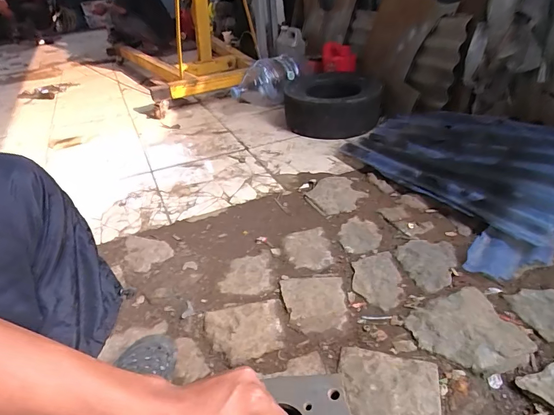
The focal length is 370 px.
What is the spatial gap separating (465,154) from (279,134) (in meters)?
0.799

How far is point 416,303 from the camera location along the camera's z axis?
826mm

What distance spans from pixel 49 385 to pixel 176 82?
1883 millimetres

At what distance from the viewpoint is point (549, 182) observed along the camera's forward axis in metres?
0.956

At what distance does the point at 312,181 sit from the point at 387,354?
2.350 ft

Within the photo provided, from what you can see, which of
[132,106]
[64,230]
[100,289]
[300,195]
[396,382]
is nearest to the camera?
[64,230]

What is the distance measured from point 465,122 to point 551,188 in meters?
0.470

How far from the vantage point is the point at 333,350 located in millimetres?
754

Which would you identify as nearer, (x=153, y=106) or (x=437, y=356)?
(x=437, y=356)

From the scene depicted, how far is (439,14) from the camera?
1302mm

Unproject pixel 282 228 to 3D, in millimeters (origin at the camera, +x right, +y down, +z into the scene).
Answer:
(17, 64, 1107)

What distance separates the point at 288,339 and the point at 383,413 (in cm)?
23.1

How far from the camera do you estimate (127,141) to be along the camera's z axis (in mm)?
1735

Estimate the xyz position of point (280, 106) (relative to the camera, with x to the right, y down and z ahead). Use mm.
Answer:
(18, -551, 2017)

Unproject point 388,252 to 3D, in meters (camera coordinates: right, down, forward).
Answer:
(0.290, 0.117, 0.969)

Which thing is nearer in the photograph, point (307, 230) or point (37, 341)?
point (37, 341)

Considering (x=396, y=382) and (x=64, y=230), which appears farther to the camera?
(x=396, y=382)

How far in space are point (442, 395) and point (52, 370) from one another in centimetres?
62.8

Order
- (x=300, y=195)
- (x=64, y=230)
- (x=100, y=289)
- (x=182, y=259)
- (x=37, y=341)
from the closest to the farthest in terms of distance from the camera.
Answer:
(x=37, y=341), (x=64, y=230), (x=100, y=289), (x=182, y=259), (x=300, y=195)

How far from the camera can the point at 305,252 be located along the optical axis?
39.53 inches

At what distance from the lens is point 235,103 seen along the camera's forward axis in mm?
2124

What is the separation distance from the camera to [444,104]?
1412 mm

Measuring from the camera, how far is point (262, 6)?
87.16 inches
